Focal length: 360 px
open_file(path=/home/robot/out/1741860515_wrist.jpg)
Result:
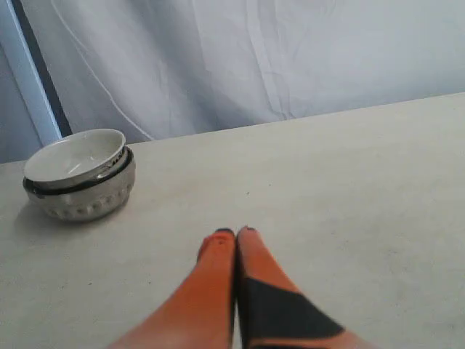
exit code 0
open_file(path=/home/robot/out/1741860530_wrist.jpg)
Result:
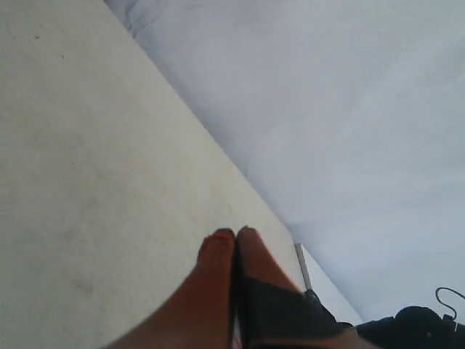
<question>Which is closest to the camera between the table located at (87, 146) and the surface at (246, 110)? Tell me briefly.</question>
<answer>Should be the table located at (87, 146).</answer>
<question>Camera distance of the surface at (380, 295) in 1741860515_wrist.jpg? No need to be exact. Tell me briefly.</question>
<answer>13 inches, roughly.</answer>
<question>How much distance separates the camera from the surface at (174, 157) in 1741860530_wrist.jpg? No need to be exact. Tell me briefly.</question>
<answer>That's 23 inches.</answer>
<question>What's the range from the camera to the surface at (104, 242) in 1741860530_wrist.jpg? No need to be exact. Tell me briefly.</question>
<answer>It's about 14 inches away.</answer>
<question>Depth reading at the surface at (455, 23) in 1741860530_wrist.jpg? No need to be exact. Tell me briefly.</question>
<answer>Maybe 28 inches.</answer>
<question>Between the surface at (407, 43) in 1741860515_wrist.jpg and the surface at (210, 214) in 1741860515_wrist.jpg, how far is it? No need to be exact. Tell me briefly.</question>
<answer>About 21 inches apart.</answer>
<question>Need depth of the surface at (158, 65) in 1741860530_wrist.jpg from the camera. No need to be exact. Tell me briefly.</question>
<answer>Somewhere near 29 inches.</answer>
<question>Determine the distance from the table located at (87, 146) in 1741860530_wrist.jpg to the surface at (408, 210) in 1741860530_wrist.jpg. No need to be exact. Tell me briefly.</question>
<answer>Estimated: 36 inches.</answer>
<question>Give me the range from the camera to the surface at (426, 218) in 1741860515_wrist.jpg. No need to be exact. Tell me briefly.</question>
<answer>That's 16 inches.</answer>
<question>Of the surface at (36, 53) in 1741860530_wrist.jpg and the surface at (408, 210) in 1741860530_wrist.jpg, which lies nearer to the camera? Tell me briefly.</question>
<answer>The surface at (36, 53) in 1741860530_wrist.jpg, by the look of it.</answer>
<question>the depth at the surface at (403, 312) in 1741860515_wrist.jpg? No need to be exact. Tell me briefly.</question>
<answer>Estimated at 12 inches.</answer>
